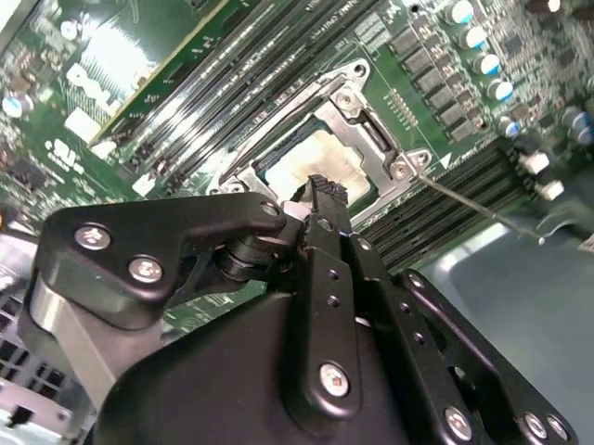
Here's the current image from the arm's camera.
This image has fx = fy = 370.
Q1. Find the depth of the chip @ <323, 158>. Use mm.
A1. 179 mm

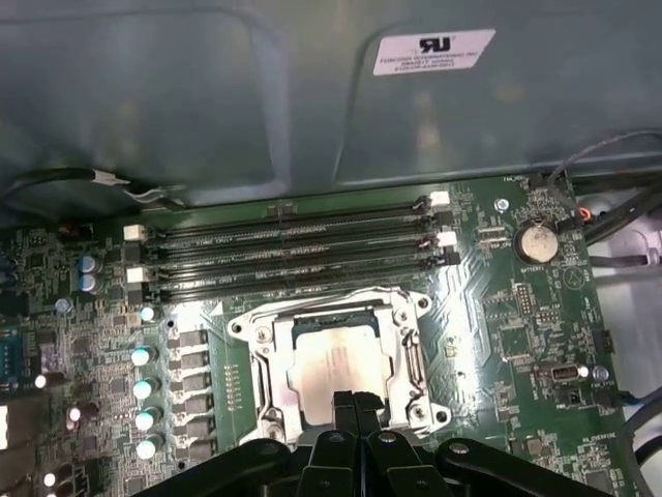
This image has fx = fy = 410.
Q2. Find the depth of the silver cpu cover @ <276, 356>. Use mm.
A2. 195 mm

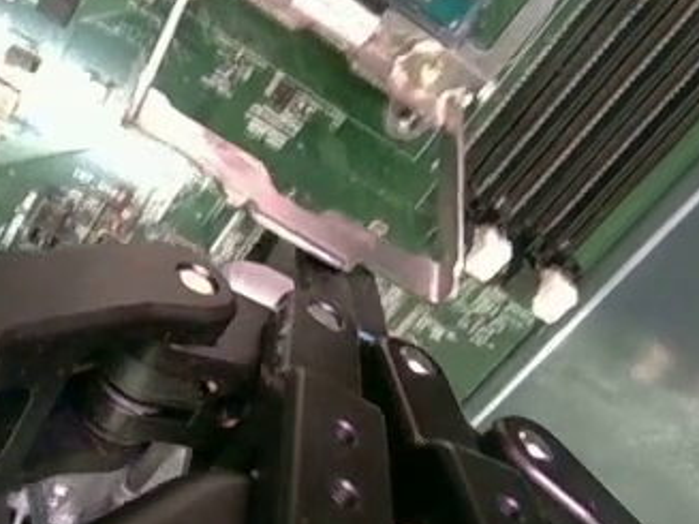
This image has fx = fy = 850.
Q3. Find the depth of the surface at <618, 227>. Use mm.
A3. 210 mm

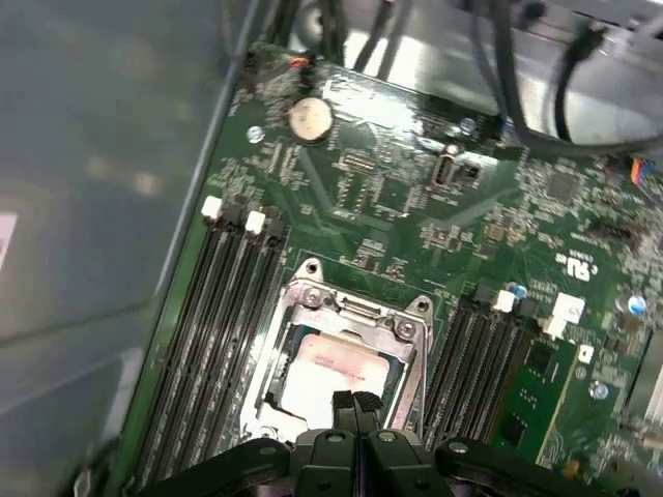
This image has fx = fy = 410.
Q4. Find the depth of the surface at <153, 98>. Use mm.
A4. 138 mm

